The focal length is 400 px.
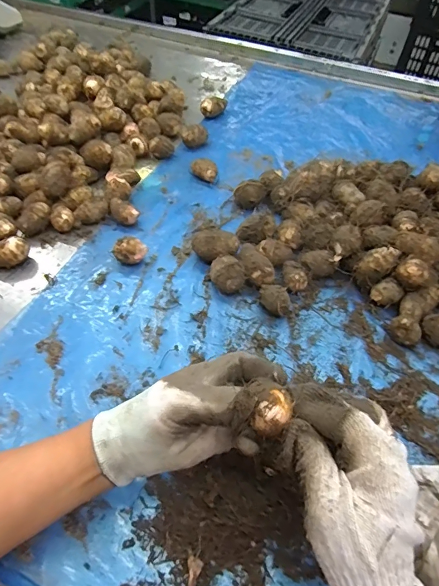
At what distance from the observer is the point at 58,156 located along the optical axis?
1.942 ft

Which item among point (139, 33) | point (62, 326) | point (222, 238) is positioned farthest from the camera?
point (139, 33)

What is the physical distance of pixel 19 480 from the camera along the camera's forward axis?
29.1 centimetres

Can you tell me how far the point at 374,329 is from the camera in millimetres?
489

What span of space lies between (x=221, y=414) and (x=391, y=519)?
123 mm

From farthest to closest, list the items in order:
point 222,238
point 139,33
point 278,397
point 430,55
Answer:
1. point 430,55
2. point 139,33
3. point 222,238
4. point 278,397

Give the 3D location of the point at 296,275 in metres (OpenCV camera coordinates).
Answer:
(0.096, -0.021, 0.500)

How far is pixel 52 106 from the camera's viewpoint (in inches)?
27.83

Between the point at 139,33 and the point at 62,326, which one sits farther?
the point at 139,33

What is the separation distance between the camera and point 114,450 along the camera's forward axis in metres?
0.306

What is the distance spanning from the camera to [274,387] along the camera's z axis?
0.978 ft

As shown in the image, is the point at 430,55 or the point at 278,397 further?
the point at 430,55

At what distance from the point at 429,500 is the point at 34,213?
0.568 meters

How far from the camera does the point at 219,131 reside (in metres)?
0.767

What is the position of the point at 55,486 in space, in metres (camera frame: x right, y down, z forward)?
(-0.121, 0.142, 0.296)

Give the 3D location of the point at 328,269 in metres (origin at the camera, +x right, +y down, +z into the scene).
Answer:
(0.143, -0.030, 0.524)

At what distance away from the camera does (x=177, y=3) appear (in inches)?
75.70

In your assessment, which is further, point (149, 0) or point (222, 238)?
point (149, 0)

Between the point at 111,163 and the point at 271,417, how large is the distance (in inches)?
19.78

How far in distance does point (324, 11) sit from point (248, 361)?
3.960 feet

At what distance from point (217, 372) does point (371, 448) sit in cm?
12.9

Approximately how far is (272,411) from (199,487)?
0.135m

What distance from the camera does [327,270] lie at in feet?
1.717
